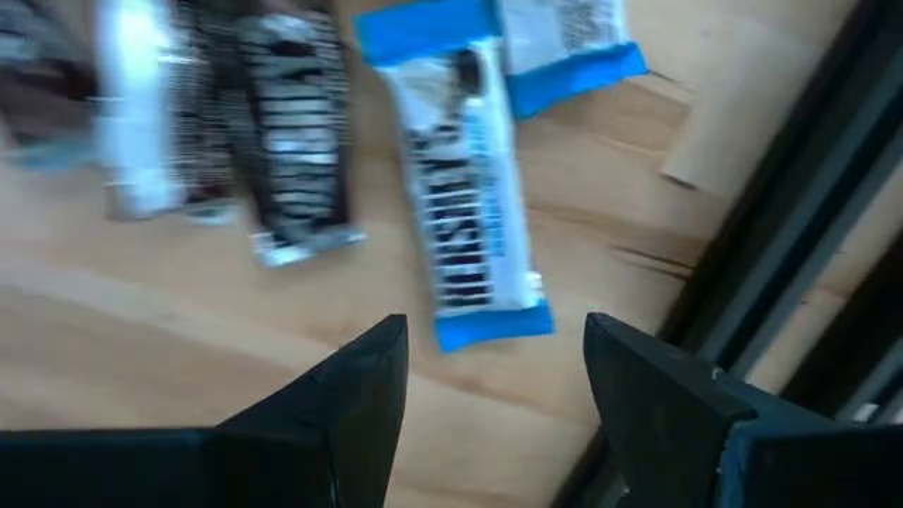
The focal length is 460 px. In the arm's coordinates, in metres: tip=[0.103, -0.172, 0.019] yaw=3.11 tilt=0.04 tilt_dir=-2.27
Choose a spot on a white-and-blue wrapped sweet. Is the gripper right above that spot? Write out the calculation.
White-and-blue wrapped sweet: pixel (466, 212)
Going straight down, the gripper lands at: (495, 296)
Offset right in the image: about -0.008 m
Offset up in the image: about 0.024 m
Image right, in the arm's axes = (cos(yaw), sin(yaw)) = (cos(3.11), sin(3.11)) = (-1.000, 0.032)
Image up, in the arm's axes = (-sin(yaw), cos(yaw)) = (-0.032, -1.000)
Move = offset right * image right + offset up * image up = -0.008 * (-1.000, 0.032) + 0.024 * (-0.032, -1.000) = (0.007, -0.024) m
Target = tip + move = (0.103, -0.172) + (0.007, -0.024) = (0.110, -0.196) m
Length of the move = sqrt(0.007^2 + (-0.024)^2) = 0.025 m
Lined up (within 0.02 m)? 0.025 >= 0.02, so no
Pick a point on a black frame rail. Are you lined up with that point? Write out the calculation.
Black frame rail: pixel (790, 268)
Going straight down, the gripper lands at: (495, 296)
Offset right in the image: about 0.084 m
Offset up in the image: about 0.009 m
Image right, in the arm's axes = (cos(yaw), sin(yaw)) = (cos(3.11), sin(3.11)) = (-1.000, 0.032)
Image up, in the arm's axes = (-sin(yaw), cos(yaw)) = (-0.032, -1.000)
Move = offset right * image right + offset up * image up = 0.084 * (-1.000, 0.032) + 0.009 * (-0.032, -1.000) = (-0.084, -0.006) m
Target = tip + move = (0.103, -0.172) + (-0.084, -0.006) = (0.019, -0.178) m
Length of the move = sqrt((-0.084)^2 + (-0.006)^2) = 0.084 m
Lined up (within 0.02 m)? 0.084 >= 0.02, so no
